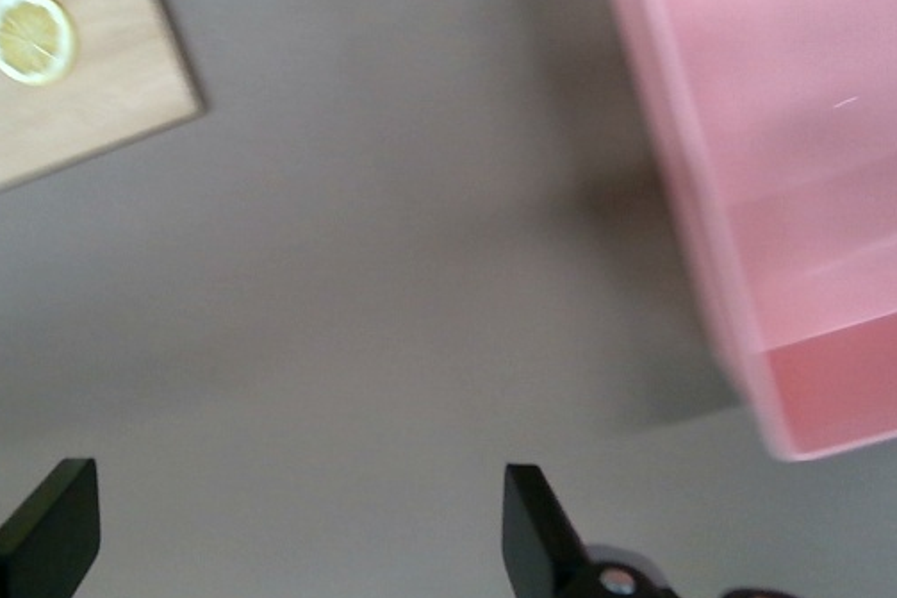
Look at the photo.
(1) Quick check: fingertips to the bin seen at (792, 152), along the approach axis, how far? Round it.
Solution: 28 centimeters
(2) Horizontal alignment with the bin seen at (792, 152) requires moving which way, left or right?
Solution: Right
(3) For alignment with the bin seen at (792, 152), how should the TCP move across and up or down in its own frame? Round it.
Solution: Right: 30 centimeters and up: 7 centimeters
